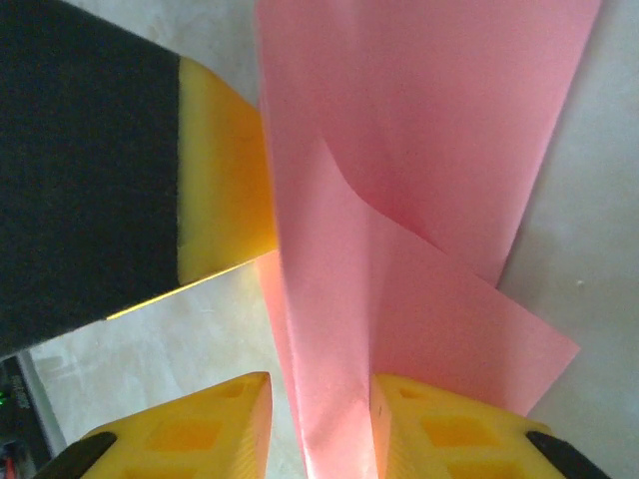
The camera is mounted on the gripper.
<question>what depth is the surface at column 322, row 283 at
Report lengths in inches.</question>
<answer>4.0 in.</answer>
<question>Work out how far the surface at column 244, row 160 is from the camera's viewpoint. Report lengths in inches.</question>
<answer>Roughly 2.6 in.</answer>
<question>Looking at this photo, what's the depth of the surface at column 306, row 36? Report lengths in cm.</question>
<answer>Roughly 11.7 cm from the viewpoint.</answer>
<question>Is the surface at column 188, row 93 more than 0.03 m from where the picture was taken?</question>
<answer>yes</answer>
